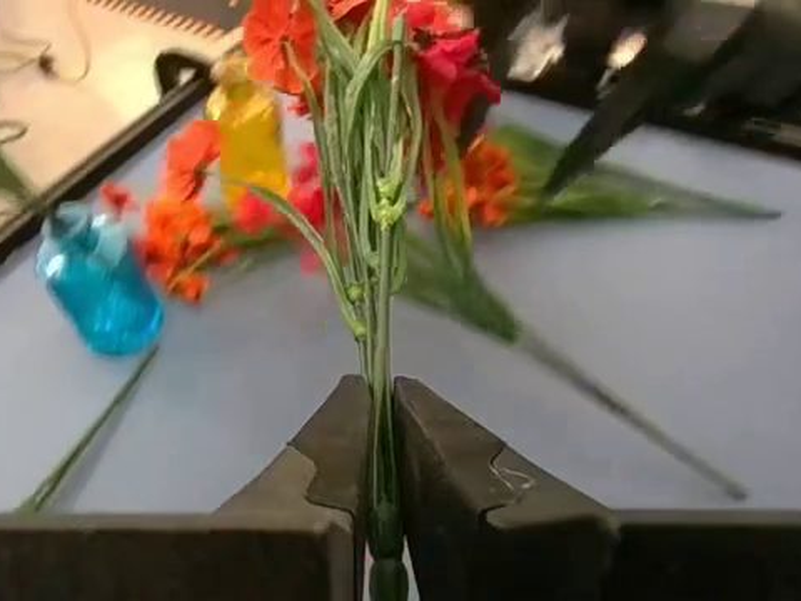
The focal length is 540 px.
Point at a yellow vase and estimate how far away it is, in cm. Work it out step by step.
Pixel: (244, 107)
Endpoints: (221, 135), (281, 122)
Span in pixels = √((281 − 221)² + (135 − 122)²) = 61 px
Physical span ≈ 4.9 cm
Depth = focal length × physical span ÷ span in pixels = 540 × 4.9 ÷ 61 = 43.4 cm
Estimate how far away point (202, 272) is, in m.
0.442
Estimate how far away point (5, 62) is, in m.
2.453
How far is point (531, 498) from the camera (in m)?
0.061
